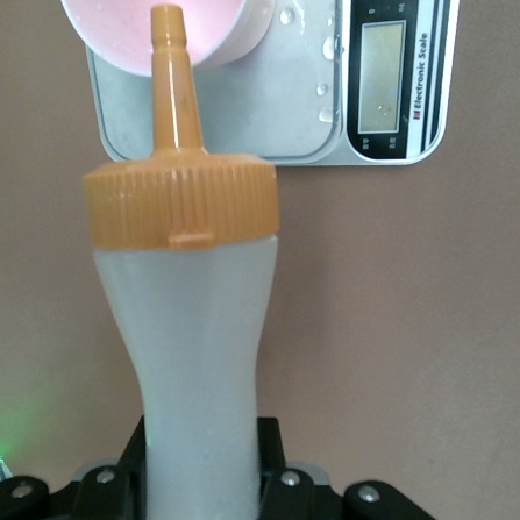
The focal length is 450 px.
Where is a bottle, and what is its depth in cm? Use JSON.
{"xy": [185, 219], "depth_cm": 10.1}
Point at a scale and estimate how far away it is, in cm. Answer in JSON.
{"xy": [343, 84], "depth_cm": 24.3}
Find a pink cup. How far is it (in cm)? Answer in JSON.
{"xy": [126, 27], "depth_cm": 18.0}
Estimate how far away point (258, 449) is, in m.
0.131
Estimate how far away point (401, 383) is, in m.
0.328
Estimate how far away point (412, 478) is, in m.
0.358
